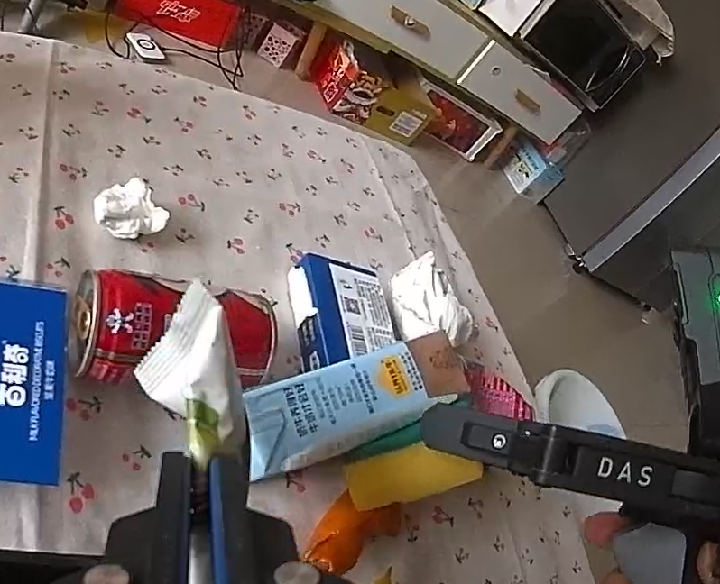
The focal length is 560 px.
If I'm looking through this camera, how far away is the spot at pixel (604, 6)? Approx. 50.7 inches
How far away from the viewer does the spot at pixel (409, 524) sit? Approx. 11.8 inches
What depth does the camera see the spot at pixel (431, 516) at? Approx. 12.4 inches
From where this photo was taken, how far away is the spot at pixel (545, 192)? Approx. 75.5 inches
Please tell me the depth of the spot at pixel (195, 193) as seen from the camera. Approx. 13.7 inches
